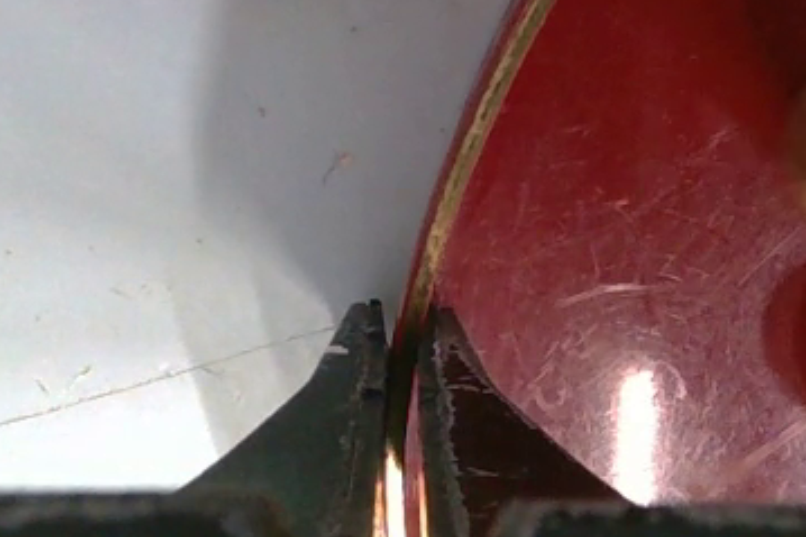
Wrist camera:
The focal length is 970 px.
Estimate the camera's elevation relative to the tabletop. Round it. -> The camera is at 13 centimeters.
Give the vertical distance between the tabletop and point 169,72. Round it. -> It's 0 centimeters up.
